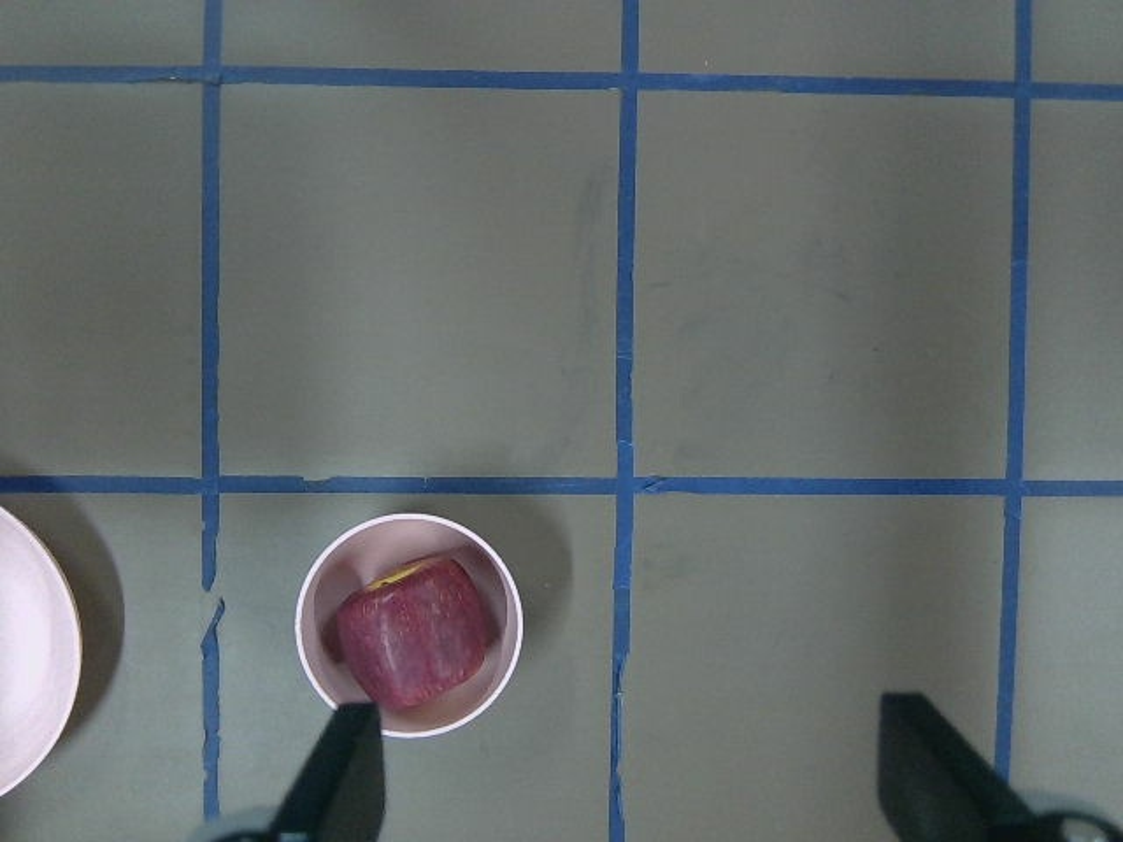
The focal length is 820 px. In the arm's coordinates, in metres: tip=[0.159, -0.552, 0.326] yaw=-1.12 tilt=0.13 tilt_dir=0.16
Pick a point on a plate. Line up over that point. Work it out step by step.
Plate: pixel (41, 635)
Spot straight below the gripper: (570, 533)
Offset right in the image ≈ -0.309 m
Offset up in the image ≈ -0.053 m
Image right, in the arm's axes = (cos(yaw), sin(yaw)) = (cos(-1.12), sin(-1.12)) = (0.436, -0.900)
Image up, in the arm's axes = (-sin(yaw), cos(yaw)) = (0.900, 0.436)
Move = offset right × image right + offset up × image up = -0.309 × (0.436, -0.900) + (-0.053) × (0.900, 0.436) = (-0.182, 0.255) m
New position = tip + move = (0.159, -0.552) + (-0.182, 0.255) = (-0.023, -0.297) m
Distance to move = √((-0.182)² + 0.255²) = 0.313 m
Lined up already (within 0.02 m)? 0.313 ≥ 0.02, so no
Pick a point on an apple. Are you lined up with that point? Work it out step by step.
Apple: pixel (414, 630)
Spot straight below the gripper: (570, 533)
Offset right in the image ≈ -0.085 m
Offset up in the image ≈ -0.044 m
Image right, in the arm's axes = (cos(yaw), sin(yaw)) = (cos(-1.12), sin(-1.12)) = (0.436, -0.900)
Image up, in the arm's axes = (-sin(yaw), cos(yaw)) = (0.900, 0.436)
Move = offset right × image right + offset up × image up = -0.085 × (0.436, -0.900) + (-0.044) × (0.900, 0.436) = (-0.077, 0.057) m
New position = tip + move = (0.159, -0.552) + (-0.077, 0.057) = (0.082, -0.495) m
Distance to move = √((-0.077)² + 0.057²) = 0.096 m
Lined up (within 0.02 m)? 0.096 ≥ 0.02, so no
